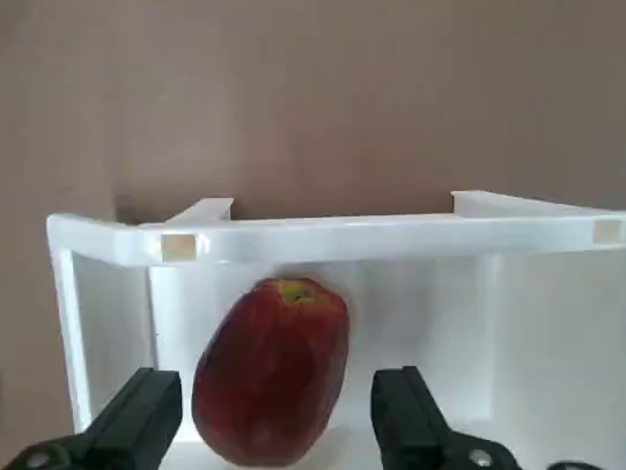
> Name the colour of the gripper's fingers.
The gripper's fingers are black.
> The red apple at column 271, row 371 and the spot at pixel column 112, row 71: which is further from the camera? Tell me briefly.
The spot at pixel column 112, row 71, I'd say.
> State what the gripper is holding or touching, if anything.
The gripper doesn't appear to be holding anything, as its fingers are open.
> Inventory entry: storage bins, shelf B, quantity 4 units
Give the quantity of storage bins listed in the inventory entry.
The inventory entry lists 4 units.
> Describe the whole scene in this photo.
A red, apple-like fruit sits inside a white open container against a plain brown surface. Two black gripper fingers reach in from the bottom edge, one on either side of the fruit.
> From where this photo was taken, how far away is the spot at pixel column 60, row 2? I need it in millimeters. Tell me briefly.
About 216 mm.
